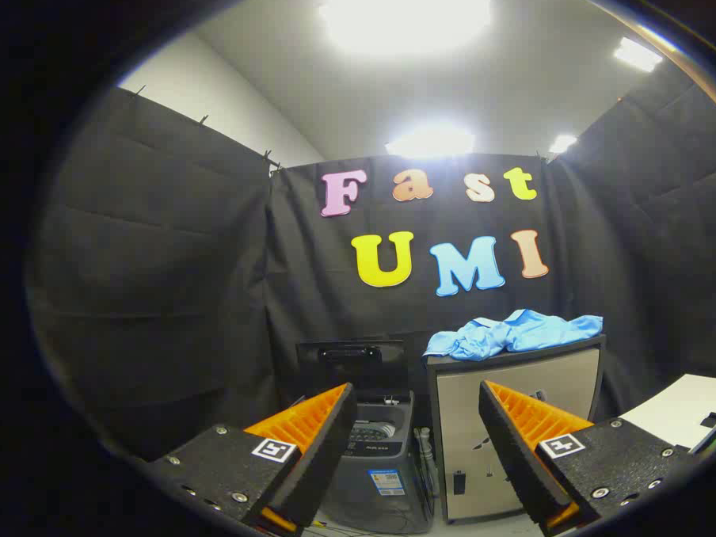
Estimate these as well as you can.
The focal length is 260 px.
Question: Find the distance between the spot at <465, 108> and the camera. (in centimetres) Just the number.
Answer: 216.6

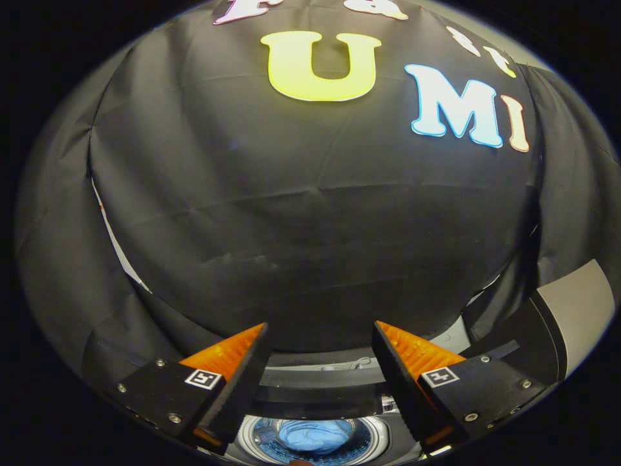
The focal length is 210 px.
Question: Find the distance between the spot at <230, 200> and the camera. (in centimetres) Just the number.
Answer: 50.2

